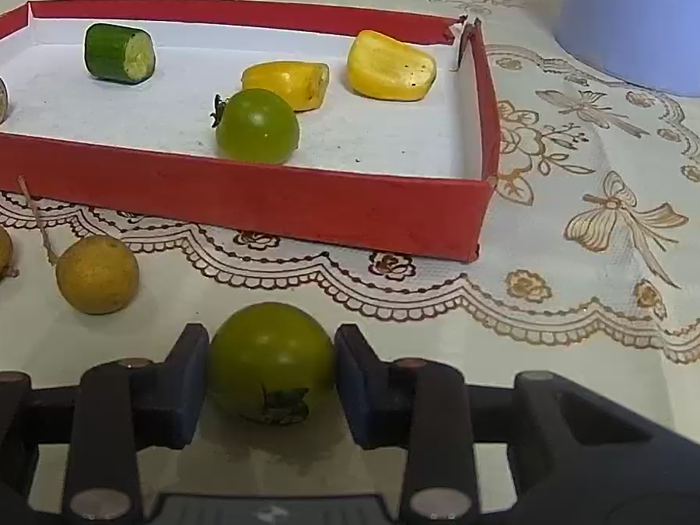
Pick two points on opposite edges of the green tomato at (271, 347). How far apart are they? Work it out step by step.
True span ~ 2.9 cm
Endpoints: (271, 302), (271, 425)
Span in pixels = 425 - 302 = 123 px
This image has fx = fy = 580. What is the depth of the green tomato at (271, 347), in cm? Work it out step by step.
Depth = focal length * true span / span in pixels = 580 * 2.9 / 123 = 13.7 cm
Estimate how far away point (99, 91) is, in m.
0.33
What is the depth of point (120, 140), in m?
0.28
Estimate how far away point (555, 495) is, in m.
0.05
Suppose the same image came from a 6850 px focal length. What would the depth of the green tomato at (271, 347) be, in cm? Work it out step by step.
Depth = focal length * true span / span in pixels = 6850 * 2.9 / 123 = 161.5 cm
